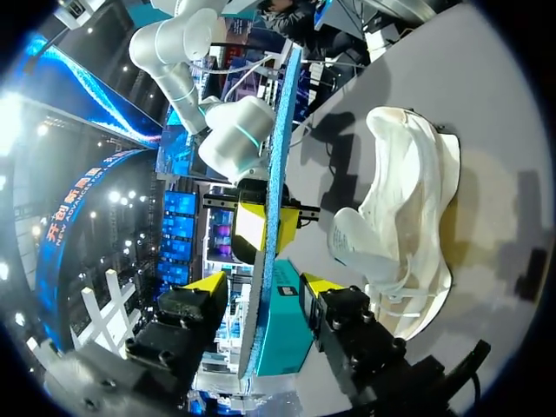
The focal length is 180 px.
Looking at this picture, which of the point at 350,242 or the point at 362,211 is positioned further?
the point at 362,211

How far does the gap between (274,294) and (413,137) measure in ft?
1.538

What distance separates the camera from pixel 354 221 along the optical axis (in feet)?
0.512

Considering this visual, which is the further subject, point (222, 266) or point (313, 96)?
point (222, 266)

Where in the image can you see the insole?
[276, 156]

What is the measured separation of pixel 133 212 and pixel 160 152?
14.391ft

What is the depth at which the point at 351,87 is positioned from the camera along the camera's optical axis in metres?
0.375

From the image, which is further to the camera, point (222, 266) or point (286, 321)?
point (222, 266)

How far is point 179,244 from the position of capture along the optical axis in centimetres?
607.6

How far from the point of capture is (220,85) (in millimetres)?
2386

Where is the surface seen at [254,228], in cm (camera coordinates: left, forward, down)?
(1.2, 12.2, 1.4)

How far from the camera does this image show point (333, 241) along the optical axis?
0.462 feet

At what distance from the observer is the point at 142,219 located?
5413 millimetres

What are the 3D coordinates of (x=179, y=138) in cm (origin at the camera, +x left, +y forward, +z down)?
(118.5, 203.7, -89.0)

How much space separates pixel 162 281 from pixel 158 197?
128.99 inches

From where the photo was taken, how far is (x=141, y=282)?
17.333 ft

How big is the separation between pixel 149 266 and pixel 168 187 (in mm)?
3198

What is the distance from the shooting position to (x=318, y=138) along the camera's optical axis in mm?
585
